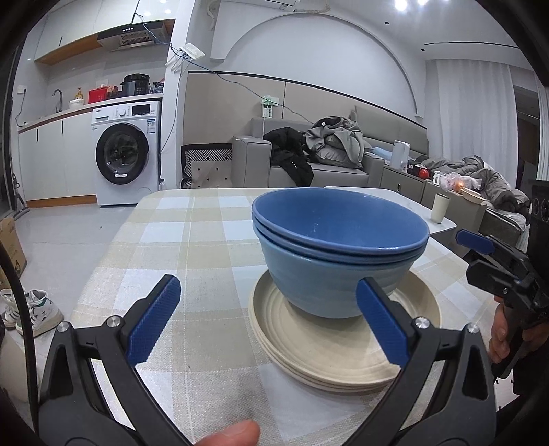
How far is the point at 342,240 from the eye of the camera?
27.5 cm

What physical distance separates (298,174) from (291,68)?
1.533 meters

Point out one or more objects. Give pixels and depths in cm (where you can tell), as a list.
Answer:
- grey sofa [338,176]: 211.0 cm
- nested blue ceramic bowls [339,247]
- checked-cloth tabletop [192,240]: 41.4 cm

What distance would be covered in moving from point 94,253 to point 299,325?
1.650 metres

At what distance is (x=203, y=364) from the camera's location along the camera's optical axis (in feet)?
0.581

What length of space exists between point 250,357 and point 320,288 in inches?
4.65

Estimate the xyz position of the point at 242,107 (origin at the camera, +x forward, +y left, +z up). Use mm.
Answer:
(2236, 275, 1298)

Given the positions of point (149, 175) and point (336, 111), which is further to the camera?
point (336, 111)

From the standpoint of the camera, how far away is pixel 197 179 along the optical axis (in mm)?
2420

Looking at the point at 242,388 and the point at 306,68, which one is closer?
the point at 242,388

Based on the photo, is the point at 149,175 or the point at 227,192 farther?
the point at 149,175

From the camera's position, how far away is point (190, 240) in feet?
1.346

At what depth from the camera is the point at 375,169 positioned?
219.6 cm

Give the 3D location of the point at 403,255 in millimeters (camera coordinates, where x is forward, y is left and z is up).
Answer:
(138, -108, -30)

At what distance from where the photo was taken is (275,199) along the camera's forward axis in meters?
0.262

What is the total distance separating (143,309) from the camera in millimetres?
75

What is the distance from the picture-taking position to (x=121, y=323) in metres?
0.063

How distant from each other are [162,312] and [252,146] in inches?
70.95
